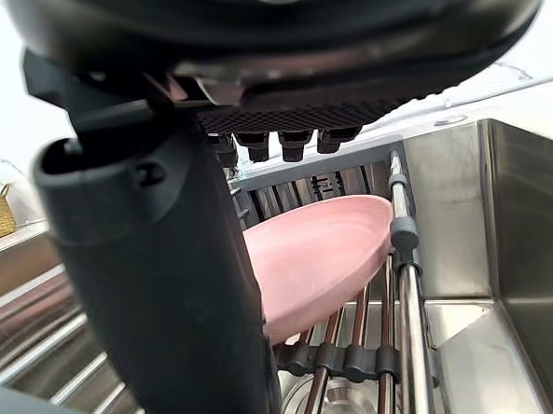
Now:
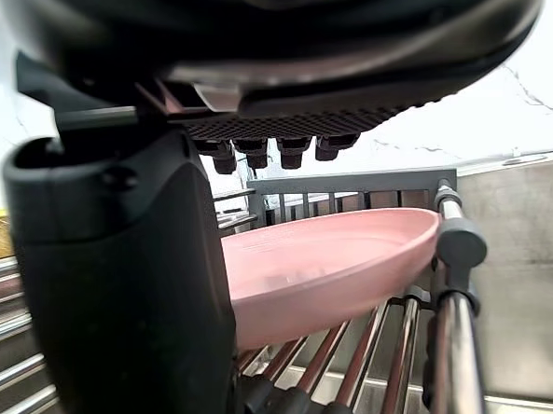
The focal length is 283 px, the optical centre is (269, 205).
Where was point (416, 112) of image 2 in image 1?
hidden
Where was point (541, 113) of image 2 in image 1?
hidden
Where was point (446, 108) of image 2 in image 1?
hidden
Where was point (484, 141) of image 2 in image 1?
hidden
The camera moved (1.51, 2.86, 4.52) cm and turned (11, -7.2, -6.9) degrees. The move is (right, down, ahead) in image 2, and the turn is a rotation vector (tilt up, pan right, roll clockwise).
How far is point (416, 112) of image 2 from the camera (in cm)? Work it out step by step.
In image 1: hidden, so can't triangulate
Estimated depth ≈ 36.7 cm
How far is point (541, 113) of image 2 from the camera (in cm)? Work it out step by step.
In image 1: hidden, so can't triangulate
Estimated depth ≈ 30.8 cm
